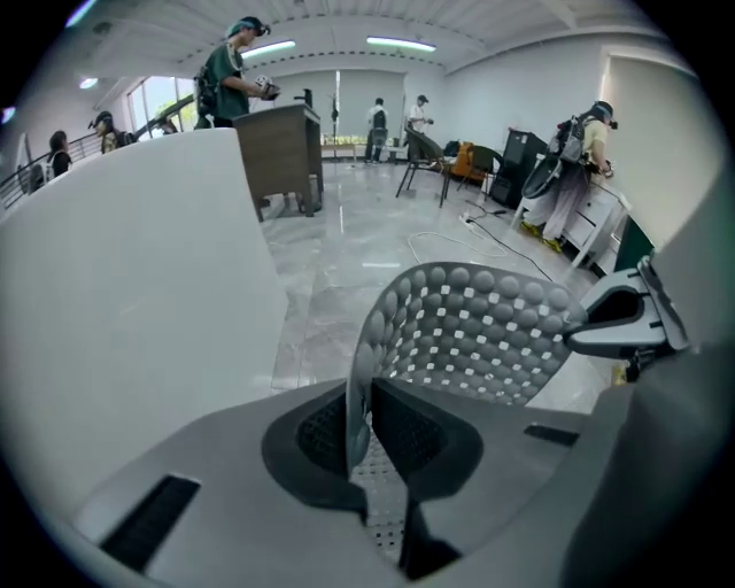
**Question:** Can the camera see the mat right now? Write 1 for yes and 0 for no.
**Answer:** 1

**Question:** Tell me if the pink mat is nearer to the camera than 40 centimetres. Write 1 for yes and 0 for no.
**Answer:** Not in frame.

**Question:** Calculate the distance from the brown desk @ (281, 148) to point (340, 216). Give it in cm. Round it.
**Answer:** Approx. 60 centimetres.

